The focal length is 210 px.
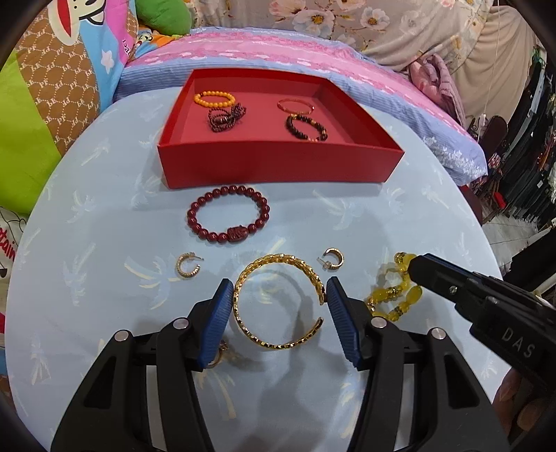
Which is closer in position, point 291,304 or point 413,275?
point 413,275

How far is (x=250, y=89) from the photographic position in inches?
12.47

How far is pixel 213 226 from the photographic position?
0.540 ft

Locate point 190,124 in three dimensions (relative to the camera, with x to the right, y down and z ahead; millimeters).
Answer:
(-113, -132, 238)

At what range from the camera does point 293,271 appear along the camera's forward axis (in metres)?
0.155

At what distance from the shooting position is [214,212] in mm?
172

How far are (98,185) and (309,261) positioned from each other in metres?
0.225

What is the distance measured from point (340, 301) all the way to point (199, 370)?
69 millimetres

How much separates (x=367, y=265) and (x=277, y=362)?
0.107m

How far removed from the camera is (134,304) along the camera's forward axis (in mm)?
117

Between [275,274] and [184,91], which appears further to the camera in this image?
[184,91]

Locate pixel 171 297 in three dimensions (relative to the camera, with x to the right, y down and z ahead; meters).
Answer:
(-0.073, 0.049, 0.127)

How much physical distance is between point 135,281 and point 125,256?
0.024 meters

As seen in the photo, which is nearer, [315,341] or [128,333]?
[128,333]

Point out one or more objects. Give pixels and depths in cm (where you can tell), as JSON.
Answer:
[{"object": "red tray", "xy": [278, 163], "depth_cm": 17.9}, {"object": "small ring", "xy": [219, 355]}, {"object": "gold open bangle", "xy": [243, 278]}, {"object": "orange bead bracelet", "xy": [214, 99]}, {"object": "dark red bead bracelet", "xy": [229, 216]}, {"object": "yellow bead bracelet", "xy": [382, 296]}]

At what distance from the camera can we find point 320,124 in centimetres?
27.6

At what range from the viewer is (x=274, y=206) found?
186 mm

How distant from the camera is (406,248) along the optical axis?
18.6 centimetres
